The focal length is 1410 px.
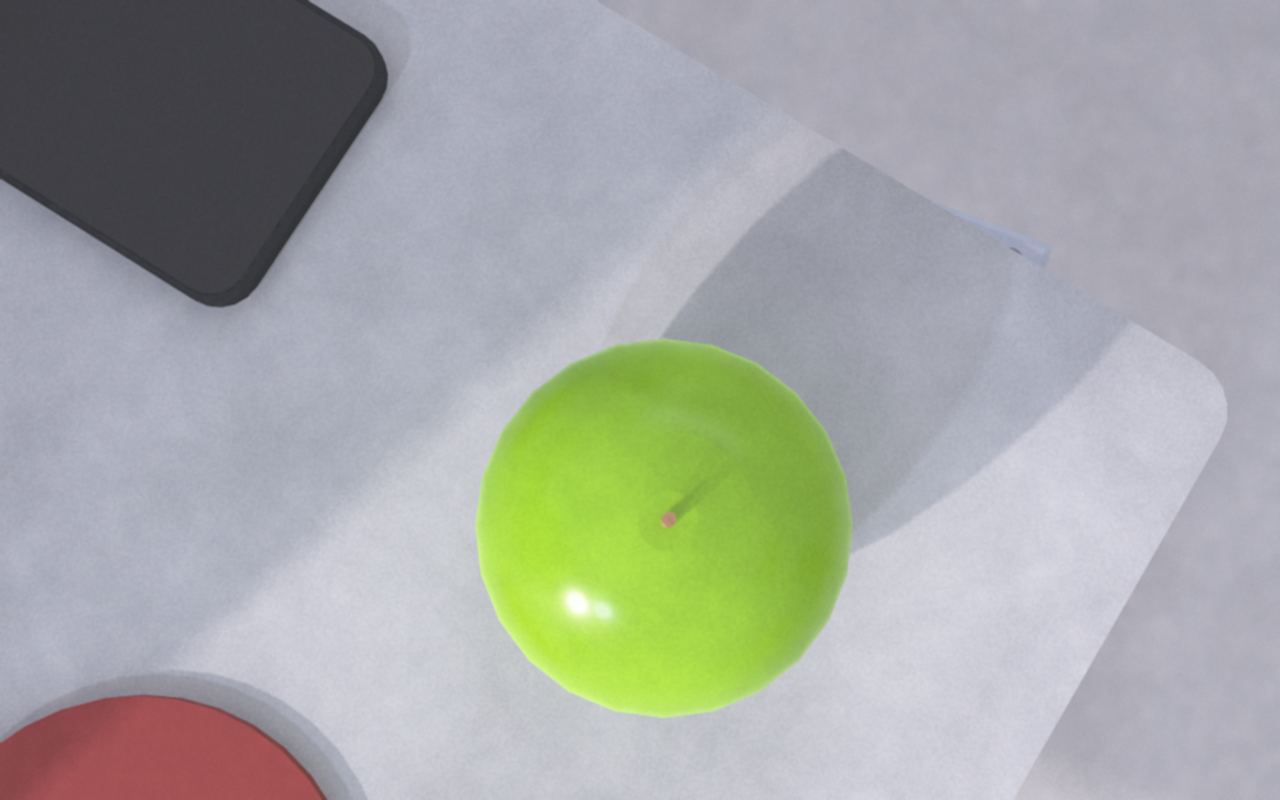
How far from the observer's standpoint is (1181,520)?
3.139ft

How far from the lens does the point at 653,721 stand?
0.318 m

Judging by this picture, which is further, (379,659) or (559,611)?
(379,659)

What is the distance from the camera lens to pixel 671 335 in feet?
1.076

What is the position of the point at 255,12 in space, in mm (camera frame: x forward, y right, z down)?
(328, -89, -90)

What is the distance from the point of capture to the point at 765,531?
0.841 ft

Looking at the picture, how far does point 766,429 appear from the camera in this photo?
10.34 inches

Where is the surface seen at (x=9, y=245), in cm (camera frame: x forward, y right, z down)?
(33.0, -14.8, -3.6)

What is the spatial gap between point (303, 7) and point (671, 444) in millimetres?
149

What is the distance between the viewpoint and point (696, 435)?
0.257m

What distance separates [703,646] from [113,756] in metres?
0.144

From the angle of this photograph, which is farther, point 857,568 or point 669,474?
point 857,568

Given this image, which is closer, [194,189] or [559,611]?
[559,611]

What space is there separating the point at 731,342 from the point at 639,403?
71 mm

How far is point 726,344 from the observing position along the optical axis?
1.075 feet

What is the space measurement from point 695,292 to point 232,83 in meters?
0.118

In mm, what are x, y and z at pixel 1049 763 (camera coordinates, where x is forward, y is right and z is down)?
(938, 273, 242)

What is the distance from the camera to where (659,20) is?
3.266 feet

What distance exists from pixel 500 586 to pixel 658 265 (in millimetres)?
95

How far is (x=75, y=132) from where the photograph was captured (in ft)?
1.064

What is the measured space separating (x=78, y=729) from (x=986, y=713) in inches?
8.00
